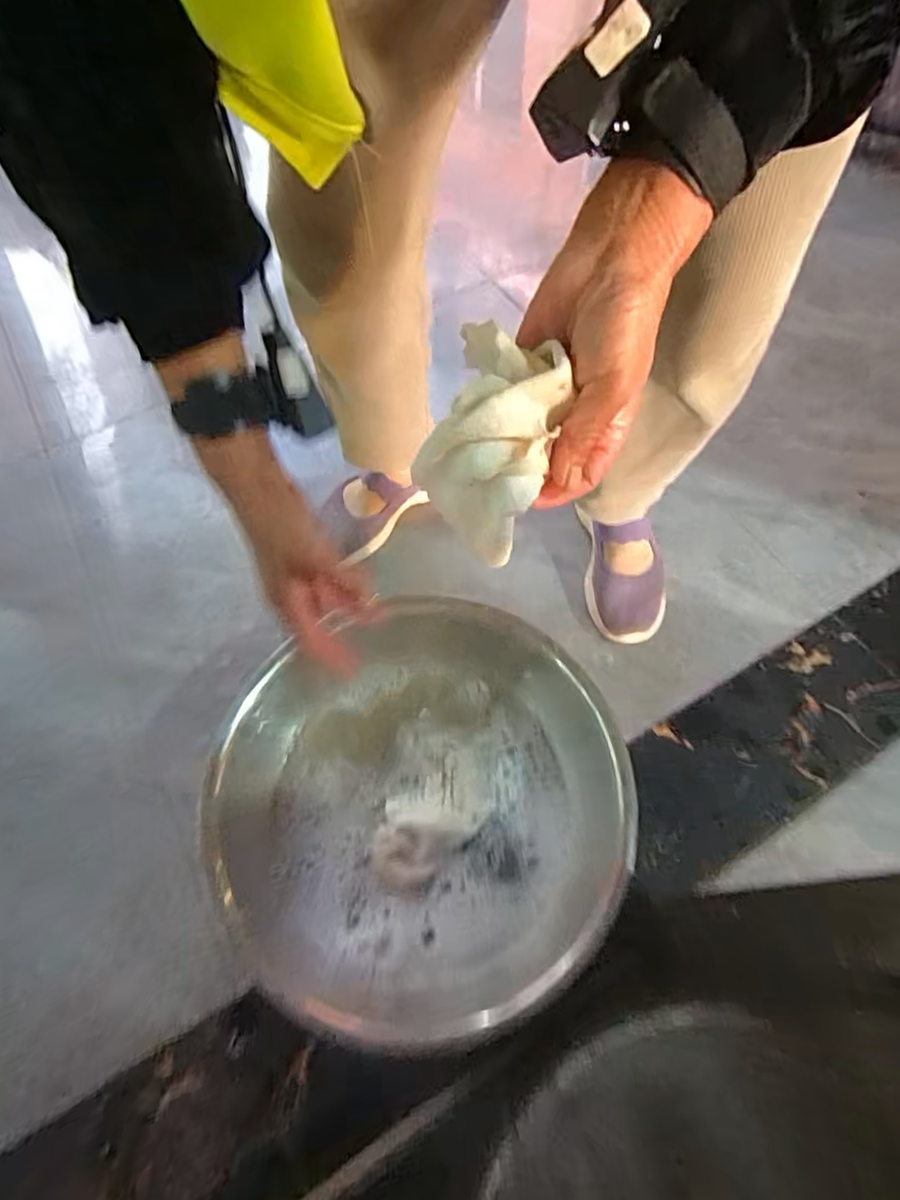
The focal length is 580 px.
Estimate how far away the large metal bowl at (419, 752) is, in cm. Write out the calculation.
Edge pixels: (419, 595), (419, 1052)
Physical span ≈ 44.9 cm
Span in pixels = 1052 − 595 = 457 px
Depth = focal length × physical span ÷ span in pixels = 580 × 44.9 ÷ 457 = 57.0 cm
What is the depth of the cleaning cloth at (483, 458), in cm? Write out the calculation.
Edge pixels: (554, 340), (476, 556)
Physical span ≈ 13.1 cm
Span in pixels = √((554 − 476)² + (556 − 340)²) = 230 px
Depth = focal length × physical span ÷ span in pixels = 580 × 13.1 ÷ 230 = 33.0 cm
